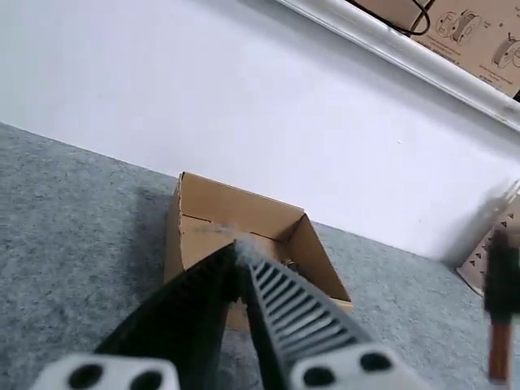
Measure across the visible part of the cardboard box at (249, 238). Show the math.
Physical span ≈ 16.3 cm
Opposite edges: (167, 226), (324, 250)
Span in the image = √((324 − 167)² + (250 − 226)²) = 159 px
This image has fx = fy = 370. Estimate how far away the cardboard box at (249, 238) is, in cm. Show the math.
Distance = focal length × physical span / span in the image = 370 × 16.3 / 159 = 37.9 cm
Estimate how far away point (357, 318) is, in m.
0.375
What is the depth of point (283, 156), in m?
0.503
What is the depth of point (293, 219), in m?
0.424
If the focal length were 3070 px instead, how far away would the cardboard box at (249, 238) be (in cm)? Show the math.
Distance = focal length × physical span / span in the image = 3070 × 16.3 / 159 = 314.7 cm
